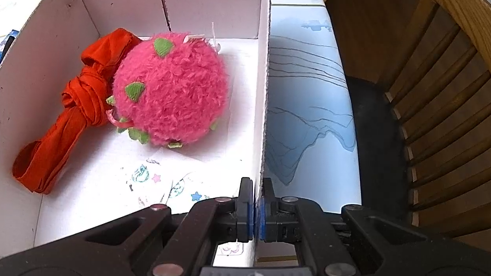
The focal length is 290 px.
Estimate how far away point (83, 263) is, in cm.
5.1
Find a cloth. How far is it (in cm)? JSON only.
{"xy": [38, 163], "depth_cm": 19.1}
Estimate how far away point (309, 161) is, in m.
0.24
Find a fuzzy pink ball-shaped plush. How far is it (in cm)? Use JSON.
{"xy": [169, 89], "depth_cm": 19.6}
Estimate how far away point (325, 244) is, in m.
0.06
